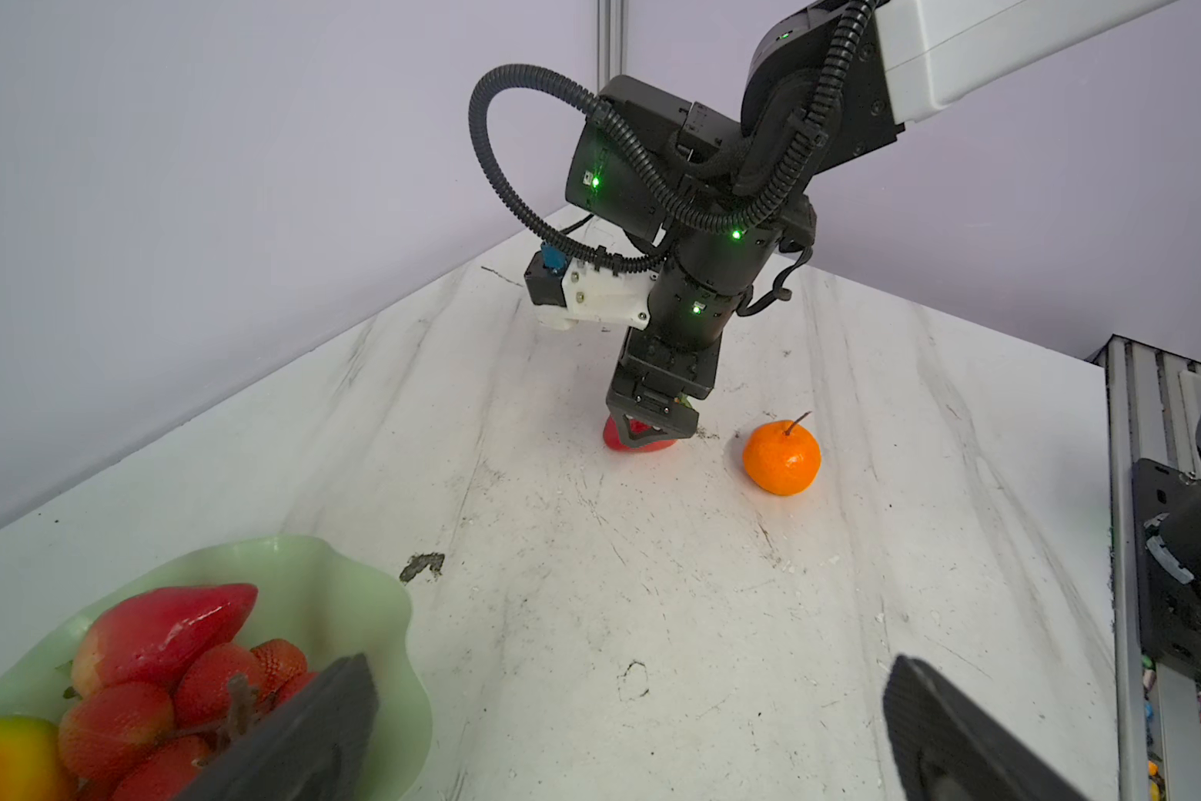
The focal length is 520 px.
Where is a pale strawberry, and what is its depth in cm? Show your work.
Position in the image: (110, 731)
Edges: (92, 694), (137, 762)
Apparent size = √((137 − 92)² + (762 − 694)²) = 82 px
Actual size ≈ 3.6 cm
Distance = focal length × actual size ÷ apparent size = 520 × 3.6 ÷ 82 = 22.8 cm
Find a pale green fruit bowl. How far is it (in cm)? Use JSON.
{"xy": [331, 602], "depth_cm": 31.2}
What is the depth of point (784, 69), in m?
0.239
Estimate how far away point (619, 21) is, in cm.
74.3
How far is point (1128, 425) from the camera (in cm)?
51.8
